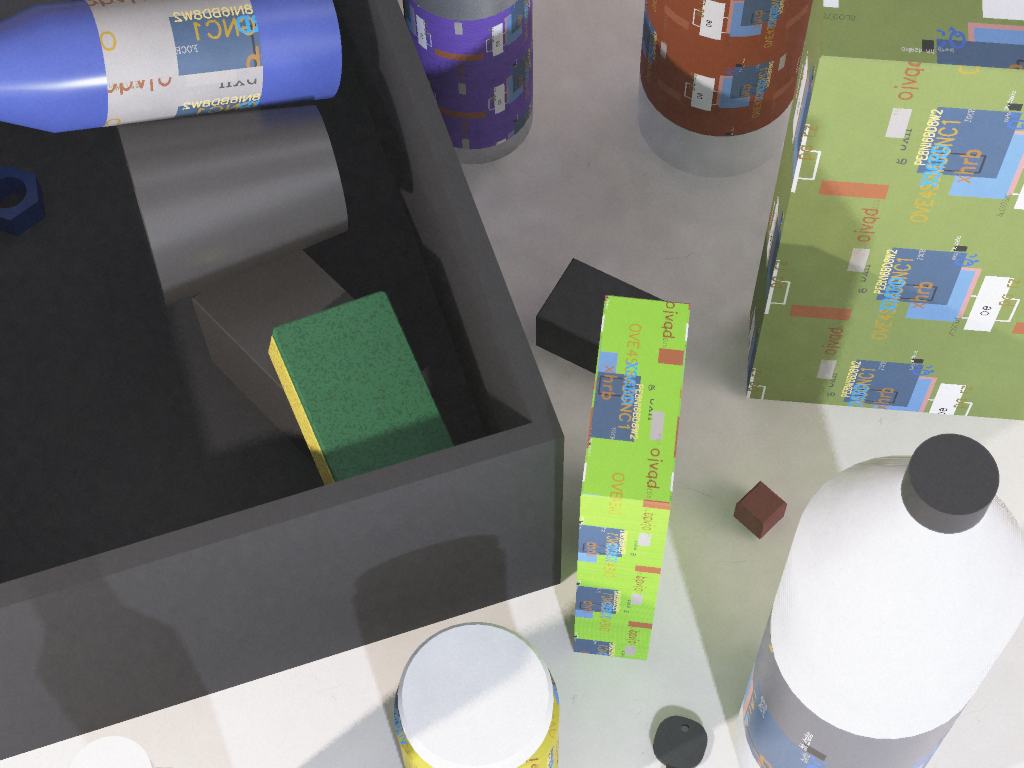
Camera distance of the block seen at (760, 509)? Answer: 929 mm
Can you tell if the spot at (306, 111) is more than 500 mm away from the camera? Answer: yes
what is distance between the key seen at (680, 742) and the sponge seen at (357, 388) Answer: 230 mm
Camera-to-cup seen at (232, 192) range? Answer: 875 mm
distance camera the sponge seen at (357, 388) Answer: 875 mm
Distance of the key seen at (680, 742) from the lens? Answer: 889 mm
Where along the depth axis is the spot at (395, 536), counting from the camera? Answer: 814 mm
